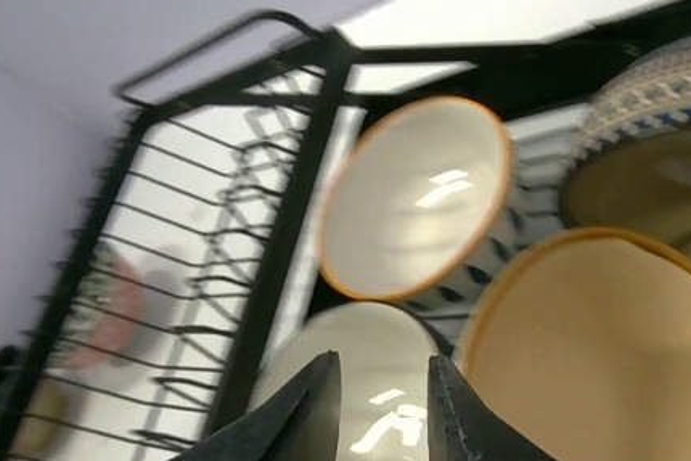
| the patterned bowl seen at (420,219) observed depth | 36 cm. |
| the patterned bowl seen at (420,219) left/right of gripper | Right. |
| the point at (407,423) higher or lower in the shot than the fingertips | Lower. |
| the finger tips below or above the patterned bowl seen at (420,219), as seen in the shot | Below. |
